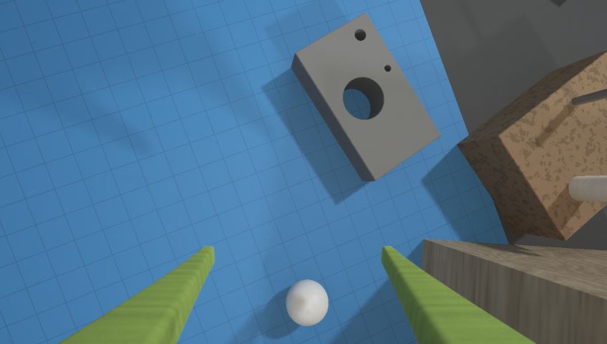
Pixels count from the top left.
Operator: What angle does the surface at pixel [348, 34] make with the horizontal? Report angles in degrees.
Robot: 0
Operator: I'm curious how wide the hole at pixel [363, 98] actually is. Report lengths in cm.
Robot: 2.7
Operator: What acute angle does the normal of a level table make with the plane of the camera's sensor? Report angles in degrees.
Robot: 81
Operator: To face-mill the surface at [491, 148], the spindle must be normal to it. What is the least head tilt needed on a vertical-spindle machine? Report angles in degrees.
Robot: 90
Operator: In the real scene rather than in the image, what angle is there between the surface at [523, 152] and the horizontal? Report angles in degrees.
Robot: 0
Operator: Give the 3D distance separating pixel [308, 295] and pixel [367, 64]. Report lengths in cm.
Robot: 14.6
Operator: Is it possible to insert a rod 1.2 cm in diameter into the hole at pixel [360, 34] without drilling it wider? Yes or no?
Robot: No
